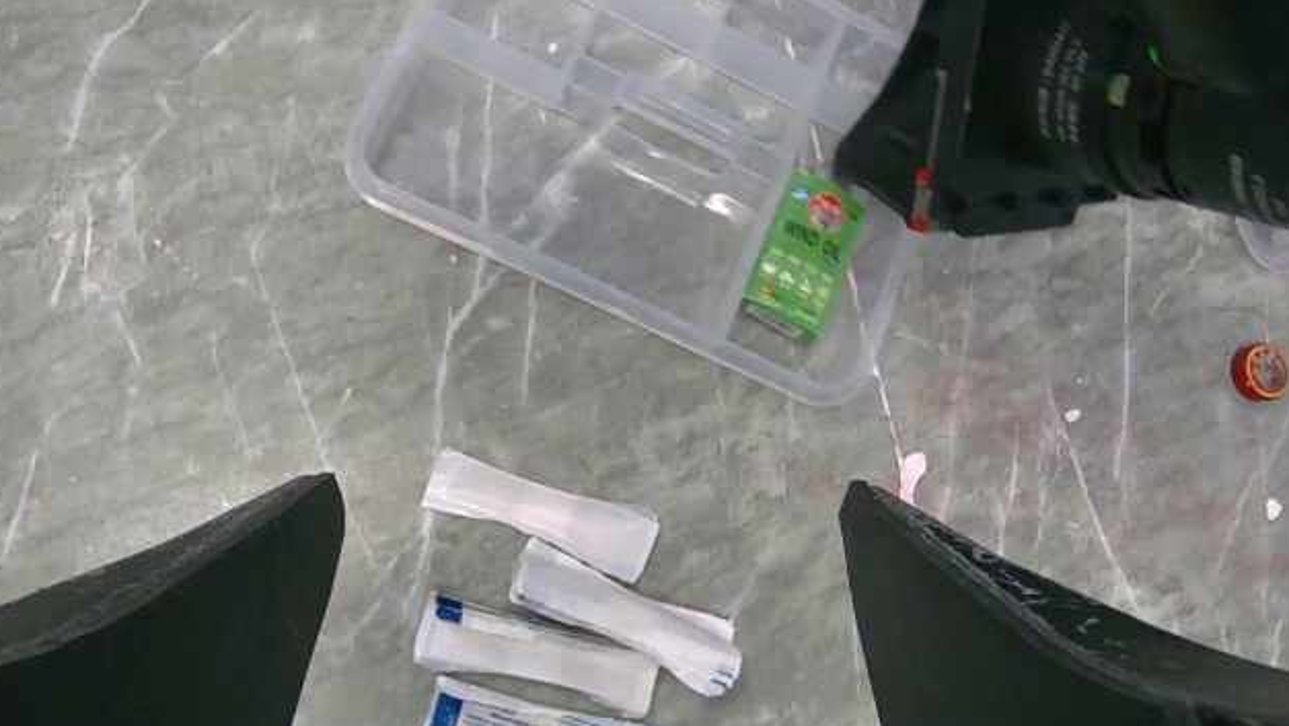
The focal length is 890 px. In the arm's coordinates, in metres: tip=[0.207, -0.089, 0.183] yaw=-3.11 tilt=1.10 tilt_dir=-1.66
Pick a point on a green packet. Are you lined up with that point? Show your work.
Green packet: pixel (800, 258)
Where the gripper would land, going straight down: (496, 534)
Gap right in the picture ≈ 0.115 m
Gap up in the picture ≈ 0.109 m
Picture right, in the arm's axes = (cos(yaw), sin(yaw)) = (cos(-3.11), sin(-3.11)) = (-1.000, -0.032)
Picture up, in the arm's axes = (-sin(yaw), cos(yaw)) = (0.032, -1.000)
Move = gap right × picture right + gap up × picture up = 0.115 × (-1.000, -0.032) + 0.109 × (0.032, -1.000) = (-0.112, -0.113) m
New position = tip + move = (0.207, -0.089) + (-0.112, -0.113) = (0.095, -0.202) m
Distance to move = √((-0.112)² + (-0.113)²) = 0.159 m
Lined up (within 0.02 m)? 0.159 ≥ 0.02, so no
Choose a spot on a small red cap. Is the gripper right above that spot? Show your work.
Small red cap: pixel (1263, 369)
Where the gripper would land, going straight down: (496, 534)
Gap right in the picture ≈ 0.338 m
Gap up in the picture ≈ 0.077 m
Picture right, in the arm's axes = (cos(yaw), sin(yaw)) = (cos(-3.11), sin(-3.11)) = (-1.000, -0.032)
Picture up, in the arm's axes = (-sin(yaw), cos(yaw)) = (0.032, -1.000)
Move = gap right × picture right + gap up × picture up = 0.338 × (-1.000, -0.032) + 0.077 × (0.032, -1.000) = (-0.336, -0.088) m
New position = tip + move = (0.207, -0.089) + (-0.336, -0.088) = (-0.129, -0.177) m
Distance to move = √((-0.336)² + (-0.088)²) = 0.347 m
Lined up (within 0.02 m)? 0.347 ≥ 0.02, so no
